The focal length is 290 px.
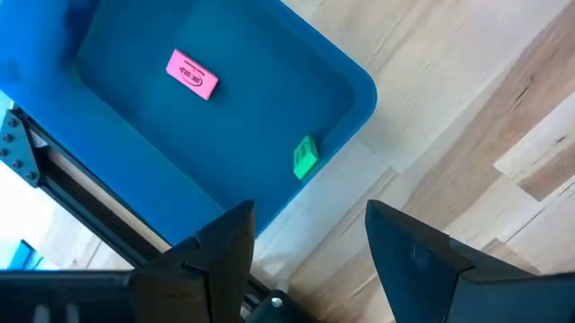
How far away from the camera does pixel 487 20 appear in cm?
19.7

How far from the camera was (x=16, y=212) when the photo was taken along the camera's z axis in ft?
1.181

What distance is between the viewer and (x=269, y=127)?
254 mm

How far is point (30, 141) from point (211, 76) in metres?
0.224

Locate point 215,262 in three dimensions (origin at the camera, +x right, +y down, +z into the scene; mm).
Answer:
(-16, 21, 62)

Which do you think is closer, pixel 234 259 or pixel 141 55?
pixel 234 259

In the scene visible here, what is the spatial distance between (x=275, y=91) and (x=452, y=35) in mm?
137

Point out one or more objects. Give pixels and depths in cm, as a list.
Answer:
- pink eraser [191, 74]: 24.8 cm
- green eraser [305, 157]: 20.8 cm

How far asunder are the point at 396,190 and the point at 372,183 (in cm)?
2.0

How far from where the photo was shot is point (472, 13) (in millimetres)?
198

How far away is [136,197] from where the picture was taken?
240 millimetres

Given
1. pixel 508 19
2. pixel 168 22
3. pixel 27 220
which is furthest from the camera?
pixel 27 220

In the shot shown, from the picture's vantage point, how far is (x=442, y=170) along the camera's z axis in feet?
0.745

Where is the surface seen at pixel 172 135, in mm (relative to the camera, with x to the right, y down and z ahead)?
(-112, -28, 279)

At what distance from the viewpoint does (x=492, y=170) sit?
21.9 cm

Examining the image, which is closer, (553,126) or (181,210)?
(553,126)

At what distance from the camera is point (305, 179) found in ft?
0.637

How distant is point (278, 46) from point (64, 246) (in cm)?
35.3
